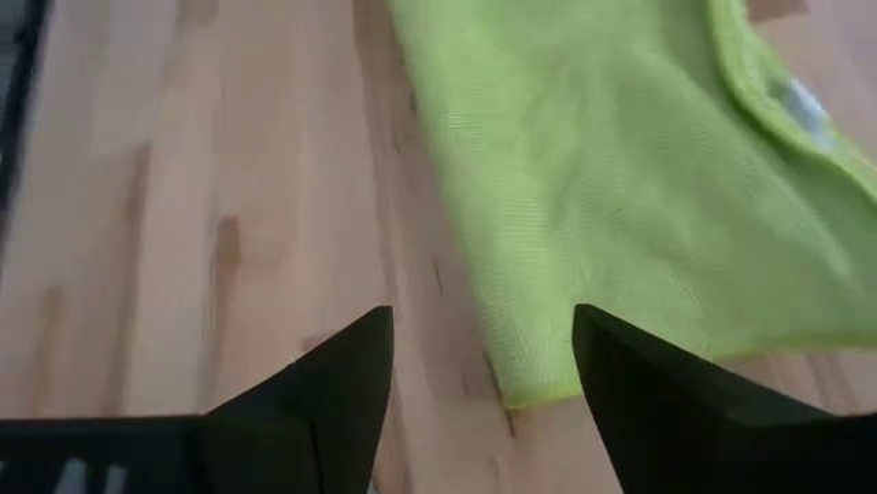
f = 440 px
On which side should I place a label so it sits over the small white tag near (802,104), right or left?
right
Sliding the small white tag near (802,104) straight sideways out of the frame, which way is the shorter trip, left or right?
right
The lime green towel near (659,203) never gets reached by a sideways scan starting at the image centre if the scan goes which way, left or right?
left
